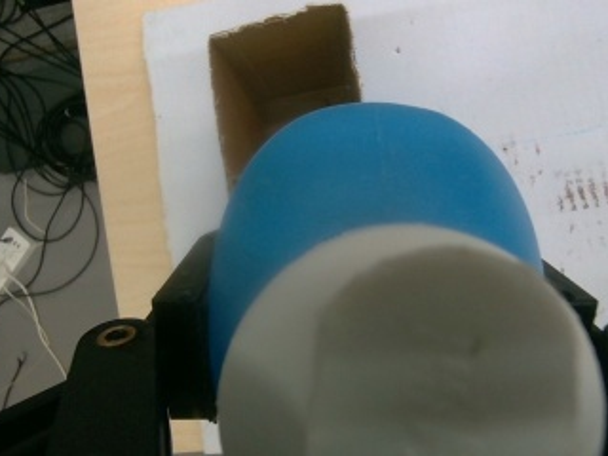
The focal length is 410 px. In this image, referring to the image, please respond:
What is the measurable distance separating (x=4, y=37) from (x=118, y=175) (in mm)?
1008

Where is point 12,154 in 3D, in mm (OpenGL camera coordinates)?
(-838, 210, -1198)

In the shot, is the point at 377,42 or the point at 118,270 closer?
the point at 377,42

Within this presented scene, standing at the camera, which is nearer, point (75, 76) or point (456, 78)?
point (456, 78)

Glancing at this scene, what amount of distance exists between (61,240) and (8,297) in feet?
0.83

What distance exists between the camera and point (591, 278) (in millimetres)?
404

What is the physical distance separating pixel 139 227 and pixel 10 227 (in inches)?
39.85

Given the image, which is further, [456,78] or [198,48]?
[198,48]

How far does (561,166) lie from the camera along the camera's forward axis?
1.329ft

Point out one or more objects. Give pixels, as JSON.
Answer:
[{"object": "blue bottle", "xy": [367, 200]}]

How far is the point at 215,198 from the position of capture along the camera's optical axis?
0.46 m

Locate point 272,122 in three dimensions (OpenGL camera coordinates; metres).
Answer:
(-0.033, 0.112, -0.440)

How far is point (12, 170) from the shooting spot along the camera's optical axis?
3.961 feet

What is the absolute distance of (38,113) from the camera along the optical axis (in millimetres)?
1145

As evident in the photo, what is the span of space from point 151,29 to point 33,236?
101.7cm

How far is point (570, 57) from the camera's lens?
40.1 centimetres

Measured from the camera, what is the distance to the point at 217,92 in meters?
0.29

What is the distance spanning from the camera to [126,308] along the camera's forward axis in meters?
0.50
